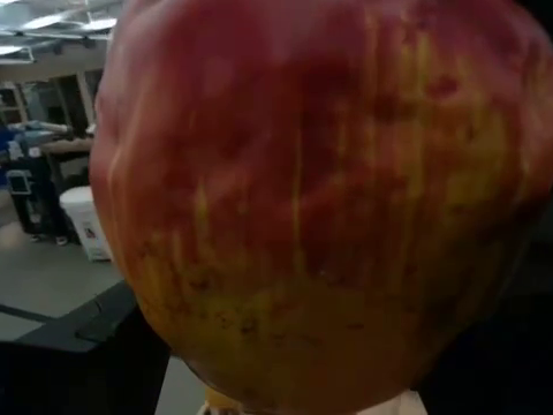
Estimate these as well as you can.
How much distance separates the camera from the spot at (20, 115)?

~193.1 in

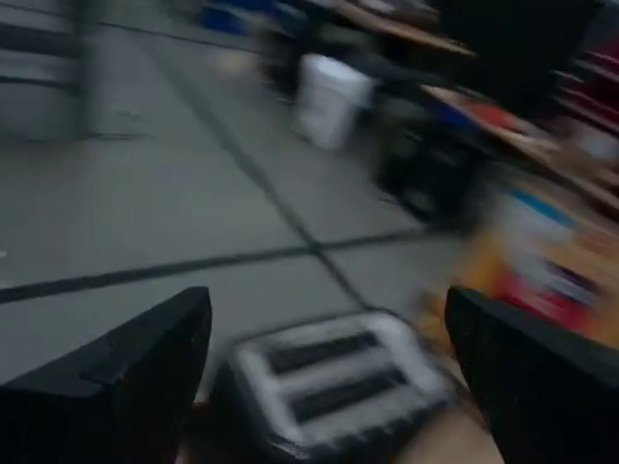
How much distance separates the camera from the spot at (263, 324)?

~69.6 in

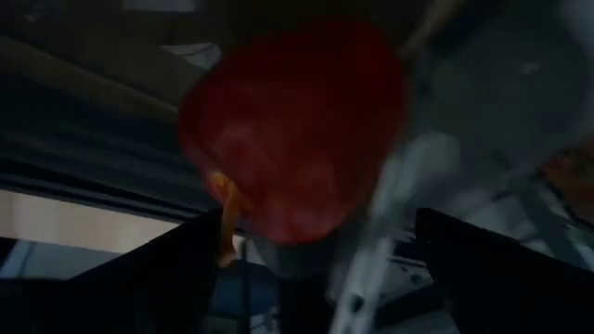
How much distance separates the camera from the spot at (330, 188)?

~4.0 in

